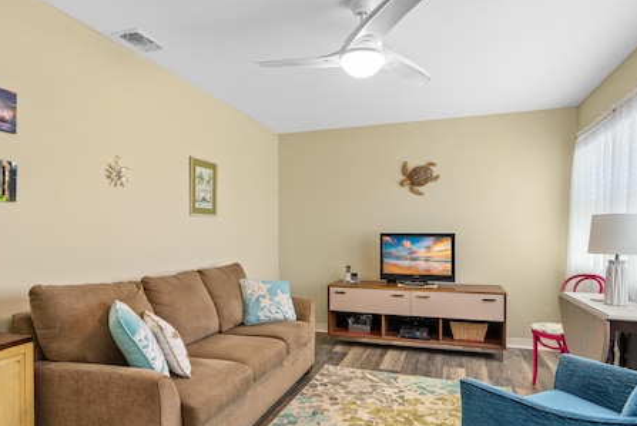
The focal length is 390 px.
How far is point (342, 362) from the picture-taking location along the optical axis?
3.87 meters

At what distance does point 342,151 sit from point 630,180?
3.01 metres

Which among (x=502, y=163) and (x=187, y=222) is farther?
(x=502, y=163)

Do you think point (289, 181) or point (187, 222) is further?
point (289, 181)

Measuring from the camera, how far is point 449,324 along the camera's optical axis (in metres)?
4.32

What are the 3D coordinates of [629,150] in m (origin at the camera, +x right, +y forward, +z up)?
(2.30, 3.02, 0.46)

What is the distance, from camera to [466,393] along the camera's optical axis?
1.56 metres

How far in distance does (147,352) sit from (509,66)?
3346 millimetres

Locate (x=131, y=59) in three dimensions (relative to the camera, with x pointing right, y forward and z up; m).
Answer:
(-1.39, 2.92, 1.14)

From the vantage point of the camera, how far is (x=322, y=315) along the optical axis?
5.18 metres

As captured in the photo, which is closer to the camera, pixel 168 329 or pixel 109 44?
pixel 168 329

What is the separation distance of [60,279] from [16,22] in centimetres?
147

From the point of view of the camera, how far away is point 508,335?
448 centimetres

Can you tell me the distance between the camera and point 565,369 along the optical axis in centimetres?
197

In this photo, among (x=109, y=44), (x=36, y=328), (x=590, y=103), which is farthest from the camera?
(x=590, y=103)

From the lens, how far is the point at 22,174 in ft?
7.03

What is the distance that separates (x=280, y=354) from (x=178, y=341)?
84 centimetres

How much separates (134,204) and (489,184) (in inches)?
149

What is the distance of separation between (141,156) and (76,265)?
38.5 inches

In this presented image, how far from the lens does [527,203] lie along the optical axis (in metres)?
4.50

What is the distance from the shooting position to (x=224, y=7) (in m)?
2.39

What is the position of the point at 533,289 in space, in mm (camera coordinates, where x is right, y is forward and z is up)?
(2397, 4437, -871)

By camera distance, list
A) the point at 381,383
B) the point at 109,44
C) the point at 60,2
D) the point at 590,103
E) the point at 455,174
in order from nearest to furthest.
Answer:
1. the point at 60,2
2. the point at 109,44
3. the point at 381,383
4. the point at 590,103
5. the point at 455,174
